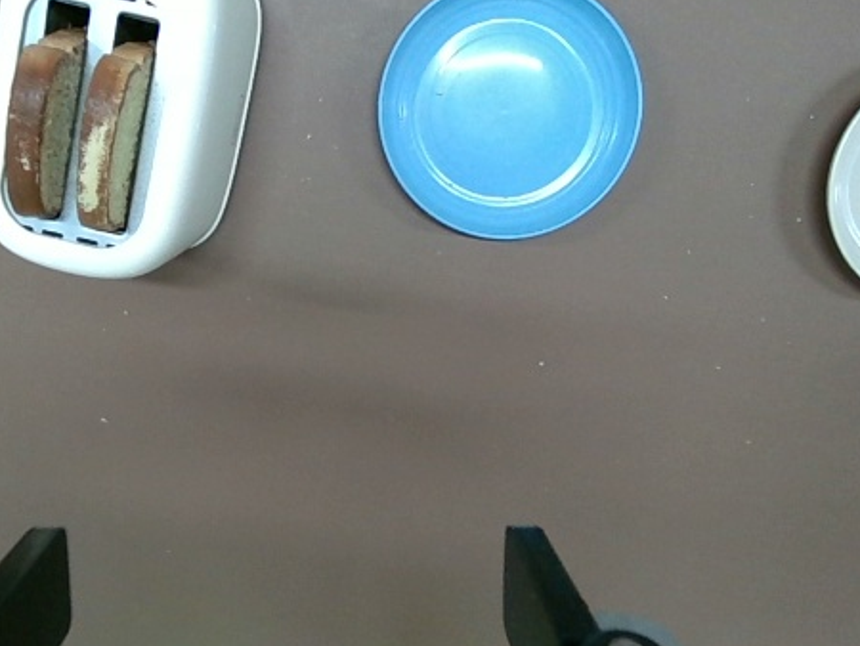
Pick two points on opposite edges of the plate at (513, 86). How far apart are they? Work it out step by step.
Real span ≈ 19.7 cm
Edges: (379, 106), (641, 106)
Apparent span = 641 - 379 = 262 px
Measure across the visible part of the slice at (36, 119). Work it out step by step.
Real span ≈ 3.2 cm
Edges: (7, 115), (71, 125)
Apparent span = √((71 - 7)² + (125 - 115)²) = 65 px
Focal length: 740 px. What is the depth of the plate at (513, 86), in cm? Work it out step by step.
Distance from the camera = focal length × real span / apparent span = 740 × 19.7 / 262 = 55.6 cm
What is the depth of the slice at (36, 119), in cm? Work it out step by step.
Distance from the camera = focal length × real span / apparent span = 740 × 3.2 / 65 = 36.4 cm
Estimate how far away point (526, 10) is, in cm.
55.6
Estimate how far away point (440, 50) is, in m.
0.56
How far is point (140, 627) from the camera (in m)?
0.69
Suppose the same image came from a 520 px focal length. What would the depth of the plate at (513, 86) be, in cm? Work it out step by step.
Distance from the camera = focal length × real span / apparent span = 520 × 19.7 / 262 = 39.1 cm
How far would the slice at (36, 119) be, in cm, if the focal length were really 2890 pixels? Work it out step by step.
Distance from the camera = focal length × real span / apparent span = 2890 × 3.2 / 65 = 142.3 cm
